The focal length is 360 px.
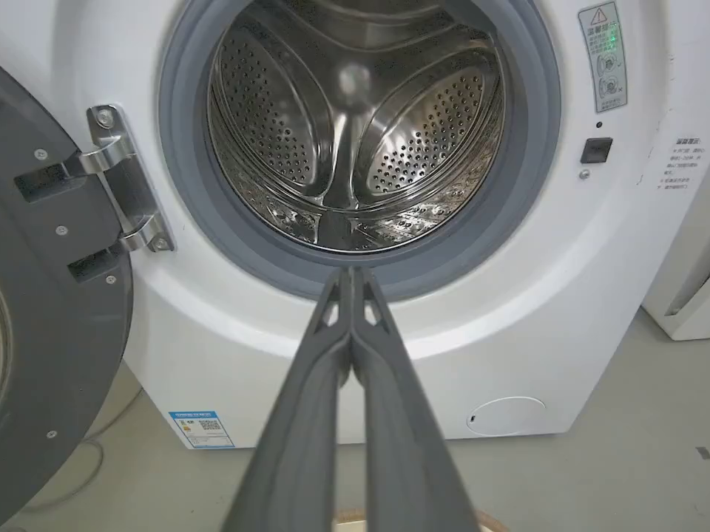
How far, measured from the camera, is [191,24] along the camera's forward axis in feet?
0.830

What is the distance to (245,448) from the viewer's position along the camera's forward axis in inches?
24.18

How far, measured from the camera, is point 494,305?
0.419m

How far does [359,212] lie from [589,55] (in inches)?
21.30

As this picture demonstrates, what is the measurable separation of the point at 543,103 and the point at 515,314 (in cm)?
22.4

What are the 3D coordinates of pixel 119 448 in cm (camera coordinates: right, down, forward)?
(-41.1, 32.0, 63.2)

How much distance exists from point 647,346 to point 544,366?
1.426ft

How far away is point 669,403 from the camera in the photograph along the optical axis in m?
0.615

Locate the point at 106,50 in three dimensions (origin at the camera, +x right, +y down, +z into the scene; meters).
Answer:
(-0.187, -0.162, 0.263)

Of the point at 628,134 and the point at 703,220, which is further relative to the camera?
the point at 703,220

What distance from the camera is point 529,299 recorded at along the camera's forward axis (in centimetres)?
40.0

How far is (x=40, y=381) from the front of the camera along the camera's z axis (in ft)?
0.981

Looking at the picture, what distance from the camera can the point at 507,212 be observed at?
0.345 metres

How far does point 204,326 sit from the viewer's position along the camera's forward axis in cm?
41.2

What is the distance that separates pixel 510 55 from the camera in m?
0.269

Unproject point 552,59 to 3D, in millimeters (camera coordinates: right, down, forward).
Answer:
(149, -157, 265)

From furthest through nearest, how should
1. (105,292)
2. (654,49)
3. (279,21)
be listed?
(279,21) → (105,292) → (654,49)

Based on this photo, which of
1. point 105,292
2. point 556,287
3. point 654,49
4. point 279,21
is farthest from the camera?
point 279,21

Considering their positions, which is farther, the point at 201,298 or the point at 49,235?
the point at 201,298

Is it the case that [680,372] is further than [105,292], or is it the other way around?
[680,372]

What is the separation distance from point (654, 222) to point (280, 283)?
1.229ft

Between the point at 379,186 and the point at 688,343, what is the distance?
27.83 inches

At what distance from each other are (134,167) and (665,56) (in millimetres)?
430
